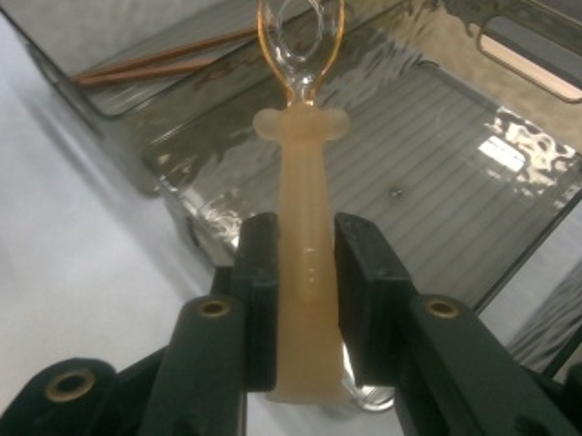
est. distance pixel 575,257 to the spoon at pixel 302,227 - 24.4 centimeters
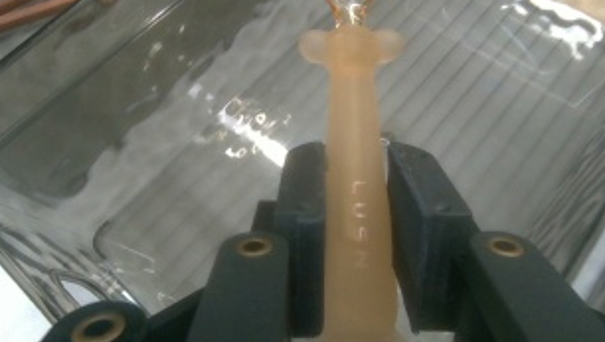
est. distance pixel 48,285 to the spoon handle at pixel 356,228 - 9.7 centimeters
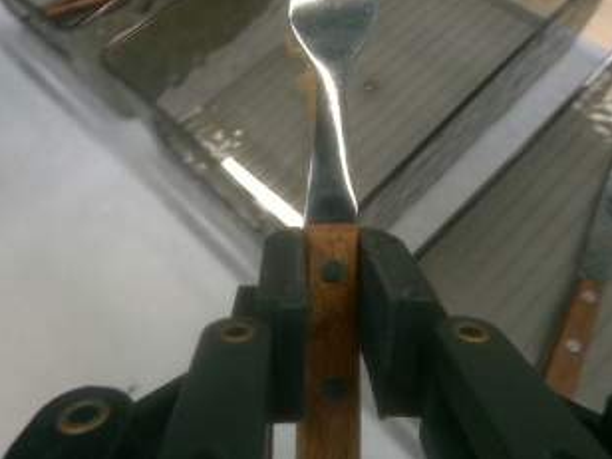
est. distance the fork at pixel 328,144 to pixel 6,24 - 37.6 centimeters
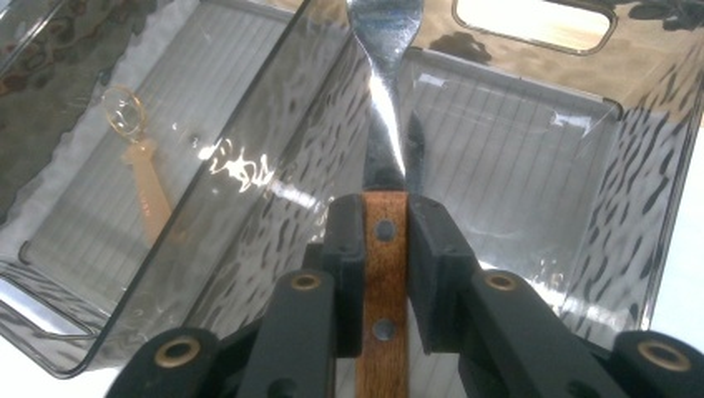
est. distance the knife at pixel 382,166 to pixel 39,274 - 27.2 centimeters
